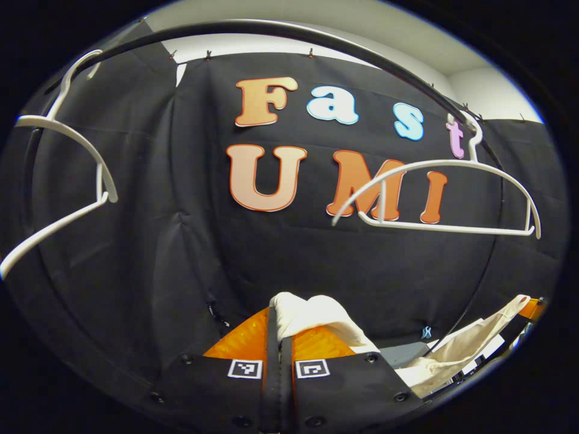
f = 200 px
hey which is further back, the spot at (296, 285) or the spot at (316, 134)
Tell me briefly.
That would be the spot at (296, 285).
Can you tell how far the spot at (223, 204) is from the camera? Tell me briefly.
The depth is 896 mm.
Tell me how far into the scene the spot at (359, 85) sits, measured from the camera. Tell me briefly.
Somewhere near 745 mm.
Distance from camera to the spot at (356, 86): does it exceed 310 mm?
yes
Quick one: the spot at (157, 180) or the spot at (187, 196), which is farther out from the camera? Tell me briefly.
The spot at (187, 196) is more distant.
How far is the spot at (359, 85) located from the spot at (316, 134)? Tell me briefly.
Roughly 460 mm.
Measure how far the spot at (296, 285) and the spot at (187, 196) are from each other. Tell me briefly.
Roughly 757 mm.
